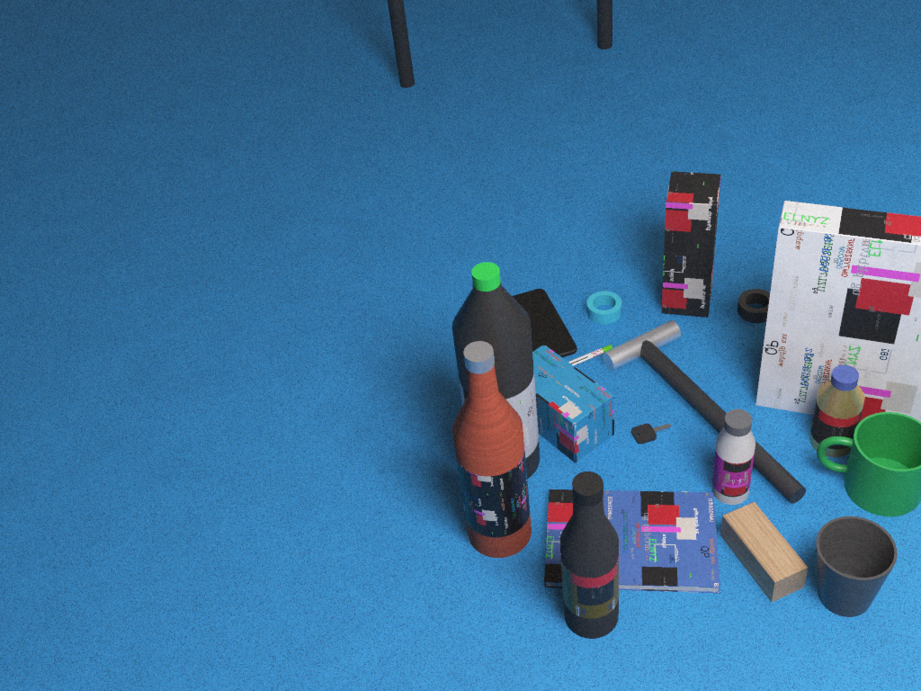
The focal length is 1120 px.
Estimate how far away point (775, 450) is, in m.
1.387
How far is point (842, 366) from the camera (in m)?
1.316
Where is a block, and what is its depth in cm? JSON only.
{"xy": [764, 551], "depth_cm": 123.5}
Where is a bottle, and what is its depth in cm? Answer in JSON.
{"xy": [837, 409], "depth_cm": 131.5}
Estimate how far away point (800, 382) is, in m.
1.391
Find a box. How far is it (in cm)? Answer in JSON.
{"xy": [690, 243], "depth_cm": 148.2}
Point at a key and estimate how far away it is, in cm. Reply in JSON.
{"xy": [647, 433], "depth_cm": 142.1}
